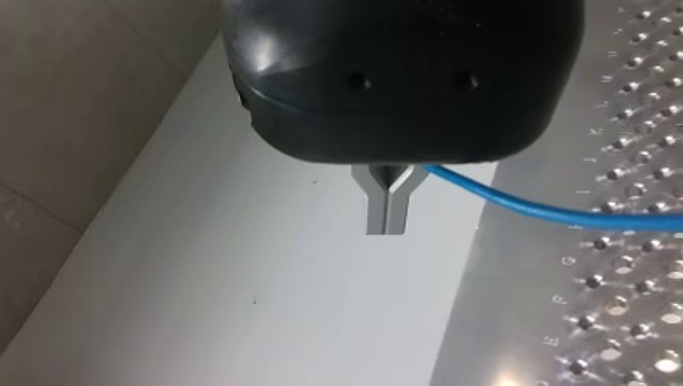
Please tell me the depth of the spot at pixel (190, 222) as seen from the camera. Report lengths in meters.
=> about 1.745 meters
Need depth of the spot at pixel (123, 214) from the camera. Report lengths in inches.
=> about 80.7 inches
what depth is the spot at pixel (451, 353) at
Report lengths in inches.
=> about 9.3 inches
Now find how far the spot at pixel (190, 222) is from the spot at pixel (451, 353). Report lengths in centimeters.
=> about 162.6 centimeters
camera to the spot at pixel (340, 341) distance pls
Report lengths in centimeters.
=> about 112.2 centimeters
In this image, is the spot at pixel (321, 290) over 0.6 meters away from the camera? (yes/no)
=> yes
